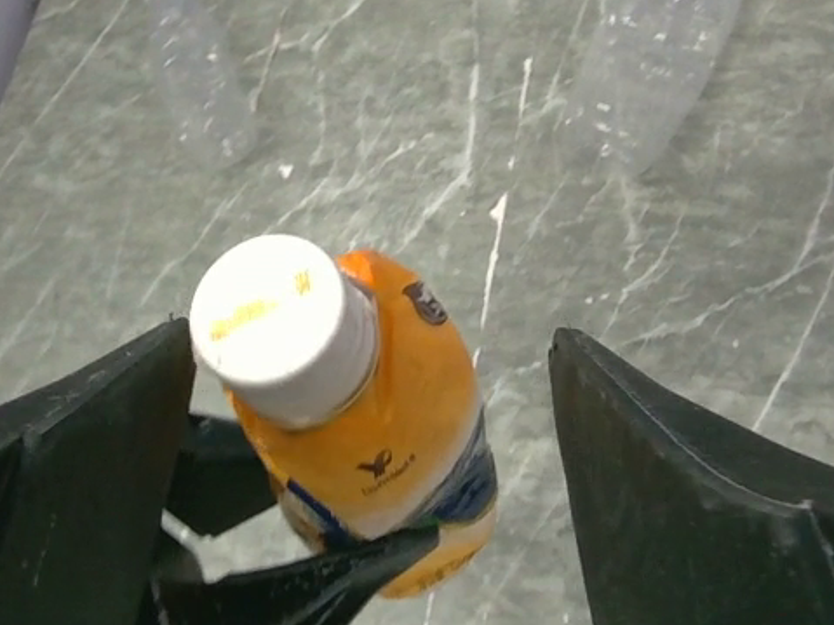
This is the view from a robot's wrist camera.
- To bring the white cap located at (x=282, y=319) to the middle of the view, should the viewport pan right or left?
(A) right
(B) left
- (B)
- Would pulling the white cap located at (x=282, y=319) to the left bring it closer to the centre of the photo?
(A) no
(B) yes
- (A)
